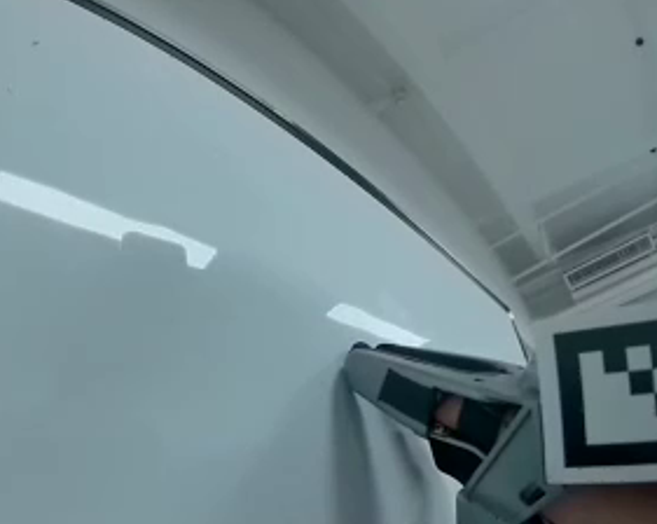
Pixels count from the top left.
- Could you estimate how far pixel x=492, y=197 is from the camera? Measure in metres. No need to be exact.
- ~2.91 m.
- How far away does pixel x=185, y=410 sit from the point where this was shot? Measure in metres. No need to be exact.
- ~0.14 m.
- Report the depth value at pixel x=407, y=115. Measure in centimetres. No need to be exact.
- ~235 cm.
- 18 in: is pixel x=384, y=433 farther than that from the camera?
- No.
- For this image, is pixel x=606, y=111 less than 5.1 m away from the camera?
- Yes.
